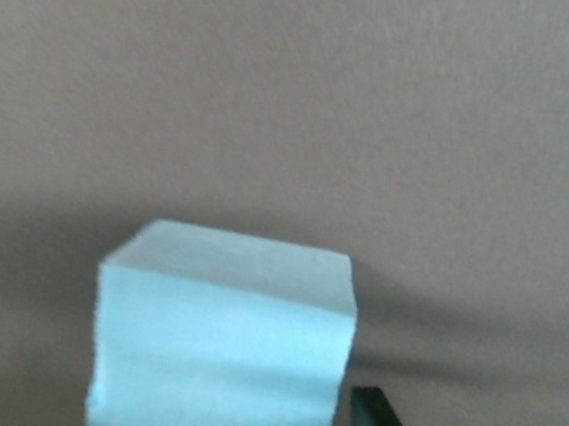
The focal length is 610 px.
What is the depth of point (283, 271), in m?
0.156
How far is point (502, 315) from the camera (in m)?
0.184
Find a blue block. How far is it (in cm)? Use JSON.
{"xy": [223, 337], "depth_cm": 13.3}
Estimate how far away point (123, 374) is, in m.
0.137
